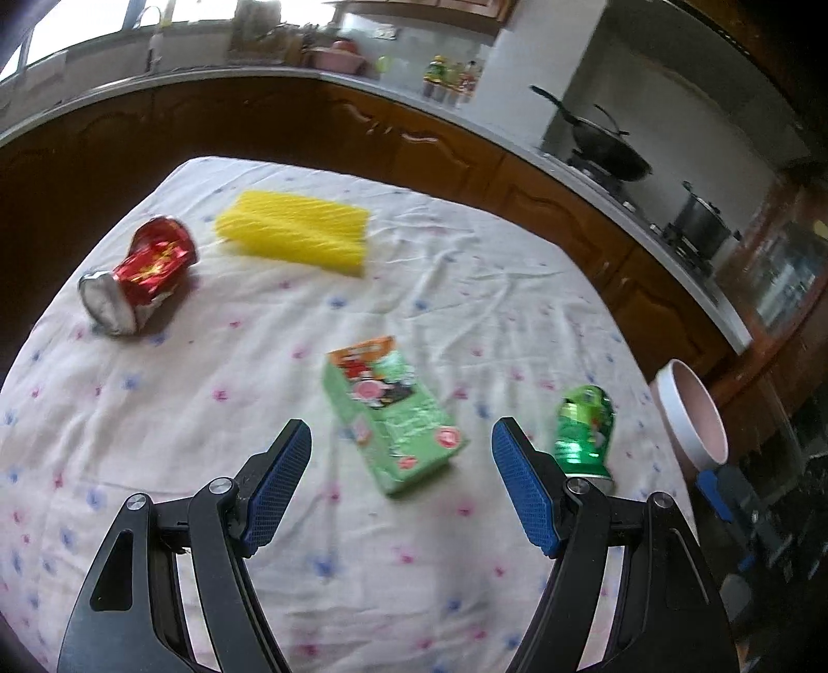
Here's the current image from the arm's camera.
What would the coordinates of the yellow ribbed sponge be in the camera's reference frame (x right, y down, z forward), in inches?
[-3.6, -3.5, 10.3]
Tell me the coordinates of the wok in the camera's frame of reference, where the axes are x right, y down, z forward, in inches.
[26.8, -24.4, 29.2]
